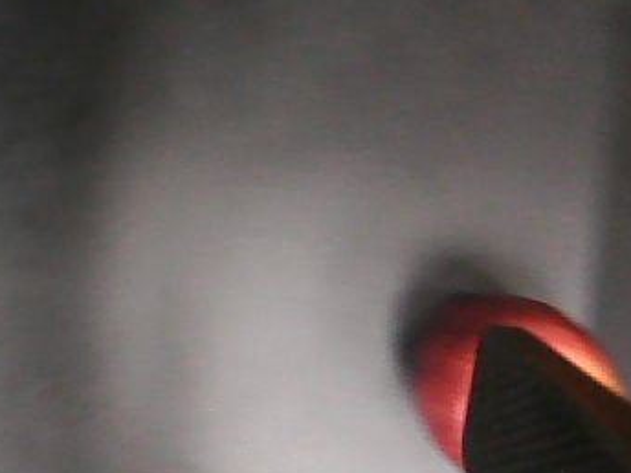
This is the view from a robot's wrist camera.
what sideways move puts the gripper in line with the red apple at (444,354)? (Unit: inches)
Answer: 4.3 in to the right.
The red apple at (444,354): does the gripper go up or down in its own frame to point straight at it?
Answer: Down.
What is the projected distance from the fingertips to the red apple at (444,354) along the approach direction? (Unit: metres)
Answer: Approx. 0.227 m.
